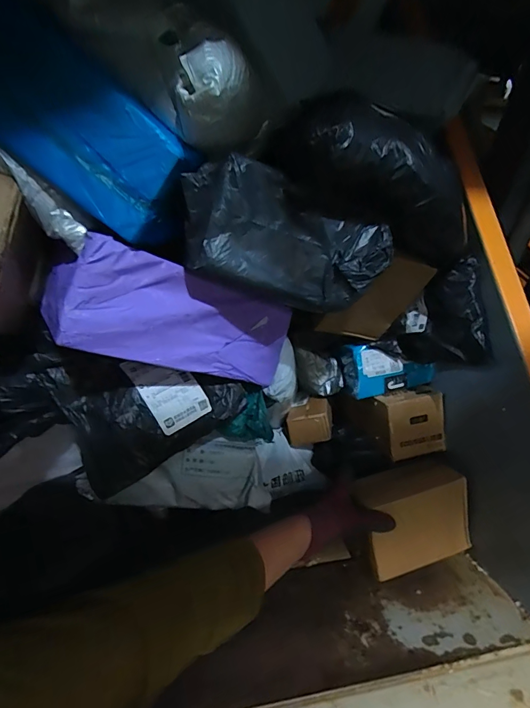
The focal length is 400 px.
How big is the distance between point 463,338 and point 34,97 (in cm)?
65.2

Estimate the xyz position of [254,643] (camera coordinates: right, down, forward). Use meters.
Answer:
(-0.013, 0.343, 0.476)

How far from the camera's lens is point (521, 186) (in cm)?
58.6

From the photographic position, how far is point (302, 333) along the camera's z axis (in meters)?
0.663

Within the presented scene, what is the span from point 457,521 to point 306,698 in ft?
1.031

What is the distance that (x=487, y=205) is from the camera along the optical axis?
1.874ft

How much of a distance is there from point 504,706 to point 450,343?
0.410 m

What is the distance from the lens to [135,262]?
17.46 inches

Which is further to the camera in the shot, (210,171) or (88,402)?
(88,402)

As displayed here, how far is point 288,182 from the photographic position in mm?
451

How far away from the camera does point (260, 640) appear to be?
47.9cm

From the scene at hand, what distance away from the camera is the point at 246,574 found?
1.365 feet

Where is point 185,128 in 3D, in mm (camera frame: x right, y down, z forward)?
(-76, -214, 382)

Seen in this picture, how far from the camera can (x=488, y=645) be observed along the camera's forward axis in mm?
470

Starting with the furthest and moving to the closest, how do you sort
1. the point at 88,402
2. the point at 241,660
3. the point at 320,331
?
the point at 320,331
the point at 88,402
the point at 241,660

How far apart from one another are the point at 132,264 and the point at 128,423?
203mm

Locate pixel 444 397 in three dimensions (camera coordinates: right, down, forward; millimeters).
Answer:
(289, 70, 646)

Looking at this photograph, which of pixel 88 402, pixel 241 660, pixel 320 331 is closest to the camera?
pixel 241 660

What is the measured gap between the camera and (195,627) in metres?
0.363

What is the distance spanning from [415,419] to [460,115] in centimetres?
43.4

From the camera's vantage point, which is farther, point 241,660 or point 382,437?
point 382,437

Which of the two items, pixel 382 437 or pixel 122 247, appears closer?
pixel 122 247

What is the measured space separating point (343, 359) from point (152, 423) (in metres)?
0.356
